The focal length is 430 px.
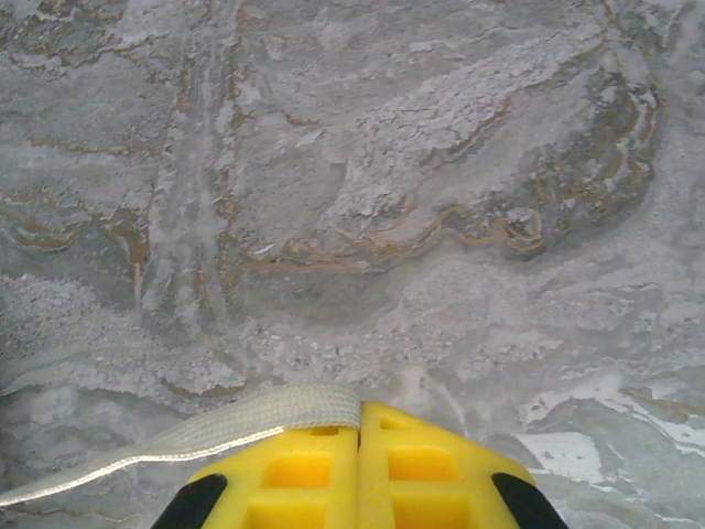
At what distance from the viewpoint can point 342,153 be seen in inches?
8.16

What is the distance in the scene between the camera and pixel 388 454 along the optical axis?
0.231 feet

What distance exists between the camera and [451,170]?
0.202 meters

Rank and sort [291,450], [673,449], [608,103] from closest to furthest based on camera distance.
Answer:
[291,450] < [673,449] < [608,103]

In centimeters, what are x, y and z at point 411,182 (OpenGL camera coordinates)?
(2.7, 3.9, -20.3)

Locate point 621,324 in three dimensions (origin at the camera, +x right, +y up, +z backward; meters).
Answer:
(0.117, -0.026, -0.187)

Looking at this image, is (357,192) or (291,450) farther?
(357,192)

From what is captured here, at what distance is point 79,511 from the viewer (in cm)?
19.5

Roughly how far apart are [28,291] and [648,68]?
31.9cm

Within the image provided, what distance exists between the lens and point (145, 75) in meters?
0.221

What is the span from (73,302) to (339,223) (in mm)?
136

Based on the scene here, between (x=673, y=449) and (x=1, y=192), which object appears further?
(x=1, y=192)

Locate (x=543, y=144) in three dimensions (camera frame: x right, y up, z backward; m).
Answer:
(0.089, 0.056, -0.200)

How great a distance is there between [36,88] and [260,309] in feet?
0.559

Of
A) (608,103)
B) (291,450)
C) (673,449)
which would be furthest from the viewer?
(608,103)

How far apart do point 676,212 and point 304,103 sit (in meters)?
0.180

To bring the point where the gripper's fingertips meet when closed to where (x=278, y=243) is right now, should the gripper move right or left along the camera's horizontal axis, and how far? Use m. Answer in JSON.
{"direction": "left", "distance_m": 0.037}

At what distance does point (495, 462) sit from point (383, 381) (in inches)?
5.01

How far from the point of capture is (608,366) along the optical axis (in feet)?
0.608

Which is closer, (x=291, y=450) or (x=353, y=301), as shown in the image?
(x=291, y=450)

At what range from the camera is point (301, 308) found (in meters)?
0.199

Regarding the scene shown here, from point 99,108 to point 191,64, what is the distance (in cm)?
5.3

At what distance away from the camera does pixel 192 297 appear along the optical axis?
204 millimetres

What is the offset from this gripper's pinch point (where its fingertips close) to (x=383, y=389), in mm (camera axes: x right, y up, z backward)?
(12, -20, -98)

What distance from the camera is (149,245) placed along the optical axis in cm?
20.9

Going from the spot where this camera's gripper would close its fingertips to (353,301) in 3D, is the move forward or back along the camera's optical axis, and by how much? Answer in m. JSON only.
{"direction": "forward", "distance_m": 0.105}

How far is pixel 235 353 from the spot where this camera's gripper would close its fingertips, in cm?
12.0
